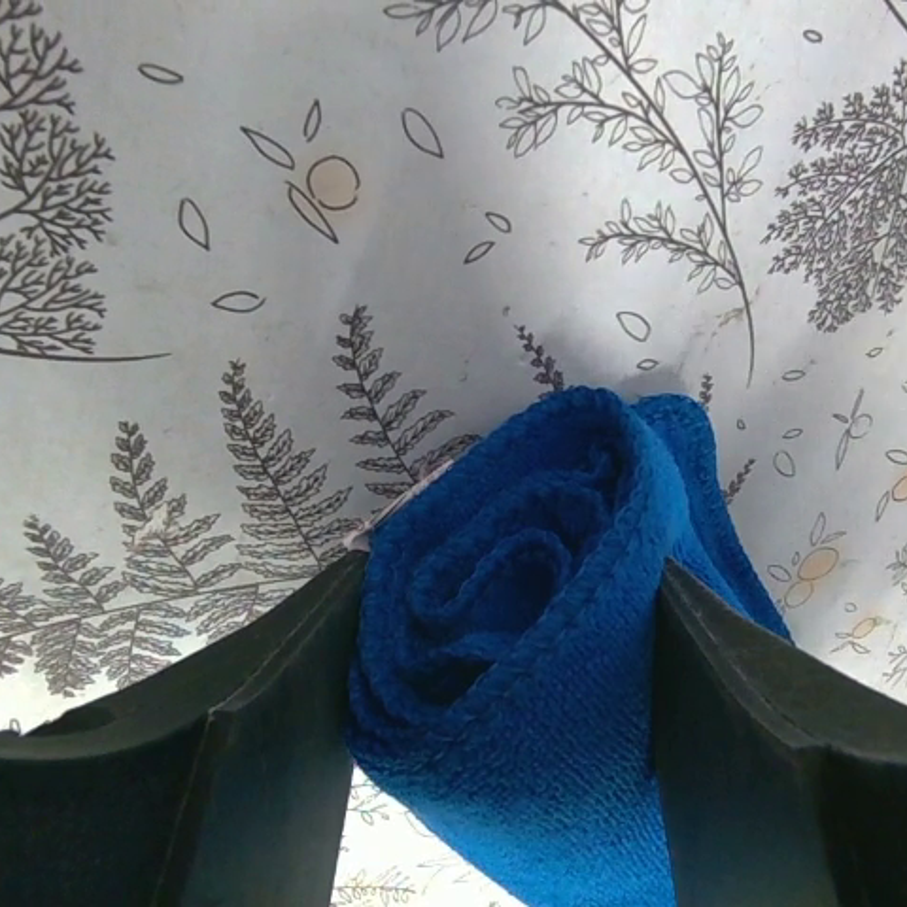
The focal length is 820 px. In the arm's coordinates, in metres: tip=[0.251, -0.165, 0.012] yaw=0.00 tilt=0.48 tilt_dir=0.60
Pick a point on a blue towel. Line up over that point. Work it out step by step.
Blue towel: pixel (518, 558)
Where the gripper would land: (505, 568)
Offset right in the image ≈ -0.002 m
Offset up in the image ≈ 0.013 m
Image right, in the arm's axes = (cos(yaw), sin(yaw)) = (cos(0.00), sin(0.00)) = (1.000, 0.000)
Image up, in the arm's axes = (-sin(yaw), cos(yaw)) = (0.000, 1.000)
Move = offset right · image right + offset up · image up = -0.002 · (1.000, 0.000) + 0.013 · (0.000, 1.000) = (-0.002, 0.013) m
Target = tip + move = (0.251, -0.165) + (-0.002, 0.013) = (0.249, -0.152) m
Length of the move = √((-0.002)² + 0.013²) = 0.013 m
Already lined up (within 0.02 m)? 0.013 < 0.02, so yes
